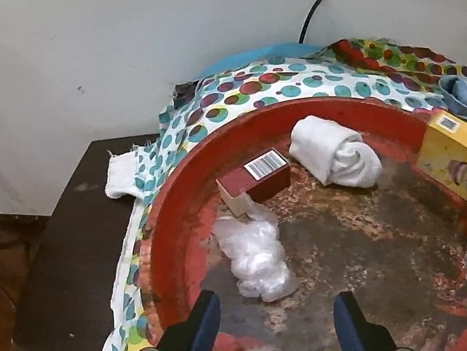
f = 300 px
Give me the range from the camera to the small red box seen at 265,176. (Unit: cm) 25.9 centimeters.
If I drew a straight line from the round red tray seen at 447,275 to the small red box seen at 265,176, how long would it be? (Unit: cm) 18.1 centimeters.
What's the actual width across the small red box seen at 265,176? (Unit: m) 0.037 meters.
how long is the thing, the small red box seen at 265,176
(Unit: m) 0.067 meters.
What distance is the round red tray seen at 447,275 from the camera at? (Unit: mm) 222 millimeters.
